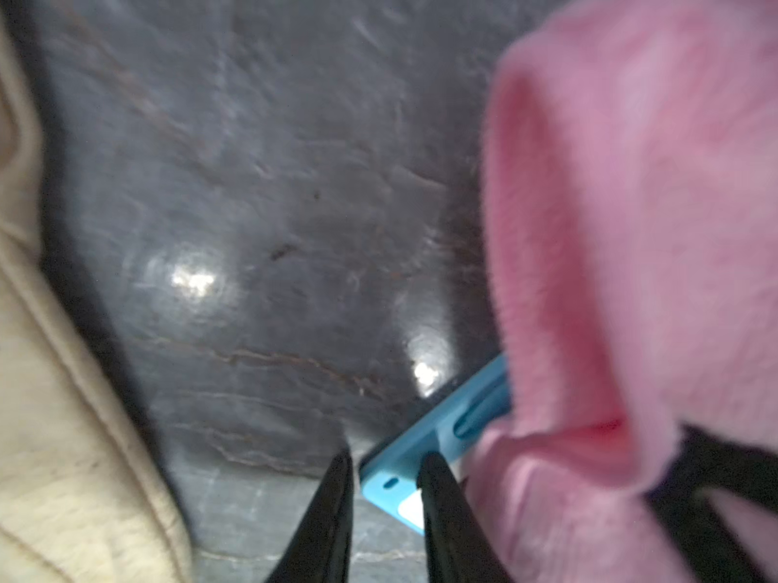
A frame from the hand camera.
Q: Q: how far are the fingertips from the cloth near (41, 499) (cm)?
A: roughly 7.8 cm
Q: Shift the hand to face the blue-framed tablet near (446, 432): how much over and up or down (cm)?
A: 1.9 cm to the right / 1.5 cm up
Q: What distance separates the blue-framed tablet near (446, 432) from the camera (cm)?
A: roughly 8.9 cm
